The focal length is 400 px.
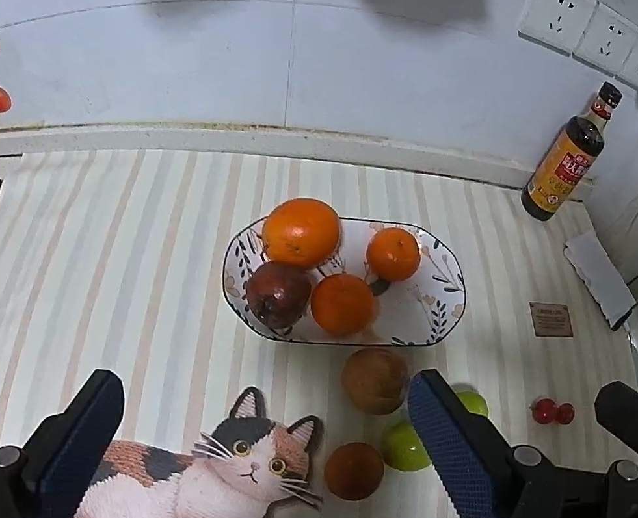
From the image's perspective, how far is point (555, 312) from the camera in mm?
482

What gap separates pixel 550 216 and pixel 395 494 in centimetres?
47.0

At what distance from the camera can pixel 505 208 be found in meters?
0.565

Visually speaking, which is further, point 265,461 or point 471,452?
point 265,461

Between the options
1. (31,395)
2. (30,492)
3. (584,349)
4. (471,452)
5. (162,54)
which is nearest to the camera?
(30,492)

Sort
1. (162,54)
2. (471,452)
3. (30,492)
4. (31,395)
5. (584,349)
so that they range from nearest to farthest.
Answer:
(30,492), (471,452), (31,395), (162,54), (584,349)

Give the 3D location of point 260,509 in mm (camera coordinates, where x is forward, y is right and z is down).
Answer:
(319, -47, 236)

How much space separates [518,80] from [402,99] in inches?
6.37

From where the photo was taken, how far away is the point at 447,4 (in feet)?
1.177

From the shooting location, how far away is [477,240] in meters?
0.522

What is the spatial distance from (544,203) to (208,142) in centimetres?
50.3

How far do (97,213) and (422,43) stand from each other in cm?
45.7

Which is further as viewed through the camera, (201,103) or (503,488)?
(201,103)

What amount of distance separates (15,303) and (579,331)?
744mm

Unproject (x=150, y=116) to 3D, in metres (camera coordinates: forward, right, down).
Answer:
(0.491, -0.228, -0.200)

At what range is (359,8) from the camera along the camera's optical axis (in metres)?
0.371

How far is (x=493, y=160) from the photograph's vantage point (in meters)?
0.558

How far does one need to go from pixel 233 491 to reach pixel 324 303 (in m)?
0.204

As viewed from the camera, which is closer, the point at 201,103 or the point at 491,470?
the point at 491,470

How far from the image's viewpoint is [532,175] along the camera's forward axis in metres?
0.554

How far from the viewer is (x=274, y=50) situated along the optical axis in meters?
0.417

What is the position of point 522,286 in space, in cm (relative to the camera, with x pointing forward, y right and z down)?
(49.6, 28.0, 3.6)

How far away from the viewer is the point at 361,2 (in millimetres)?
364
